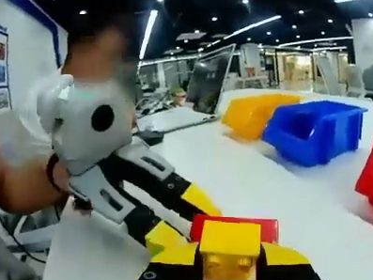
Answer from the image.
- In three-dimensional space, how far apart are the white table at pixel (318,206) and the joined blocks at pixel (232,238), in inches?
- about 5.8 inches
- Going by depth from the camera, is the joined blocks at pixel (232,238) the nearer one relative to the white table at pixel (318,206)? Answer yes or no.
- yes
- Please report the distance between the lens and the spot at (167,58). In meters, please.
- about 5.387 meters
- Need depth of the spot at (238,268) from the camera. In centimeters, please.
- about 8.9 centimeters
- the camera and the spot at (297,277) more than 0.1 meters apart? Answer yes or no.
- no
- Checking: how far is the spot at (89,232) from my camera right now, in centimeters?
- about 21.1 centimeters
